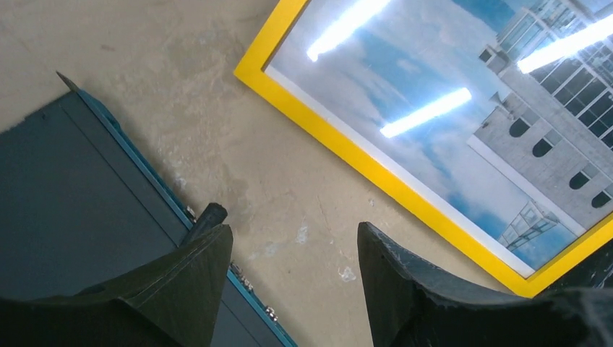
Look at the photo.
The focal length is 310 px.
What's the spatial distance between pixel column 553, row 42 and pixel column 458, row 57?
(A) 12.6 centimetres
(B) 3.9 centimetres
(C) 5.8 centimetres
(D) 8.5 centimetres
(D) 8.5 centimetres

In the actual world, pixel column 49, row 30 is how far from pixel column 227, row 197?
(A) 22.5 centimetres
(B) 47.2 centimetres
(A) 22.5 centimetres

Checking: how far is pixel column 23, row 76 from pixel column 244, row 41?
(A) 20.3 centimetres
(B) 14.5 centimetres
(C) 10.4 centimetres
(A) 20.3 centimetres

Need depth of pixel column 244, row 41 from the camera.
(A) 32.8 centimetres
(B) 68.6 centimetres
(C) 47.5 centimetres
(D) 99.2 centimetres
(A) 32.8 centimetres

